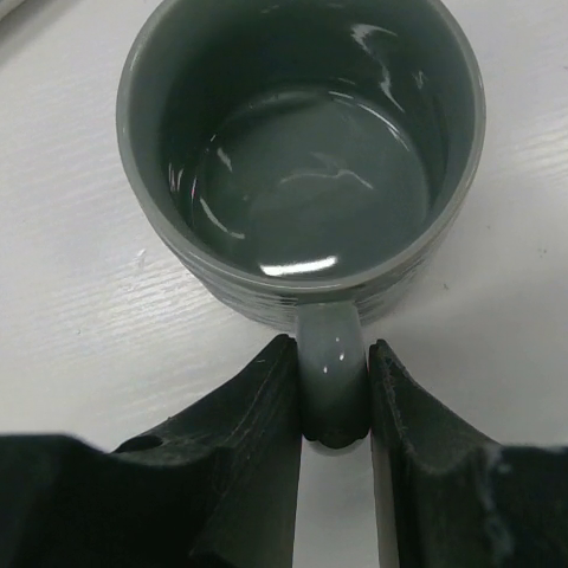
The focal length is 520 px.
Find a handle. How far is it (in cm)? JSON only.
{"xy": [329, 336], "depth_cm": 12.2}
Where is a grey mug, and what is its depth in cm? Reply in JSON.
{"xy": [302, 103], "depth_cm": 17.7}
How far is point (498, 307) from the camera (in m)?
0.21
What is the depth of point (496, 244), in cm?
21.4
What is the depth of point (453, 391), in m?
0.21
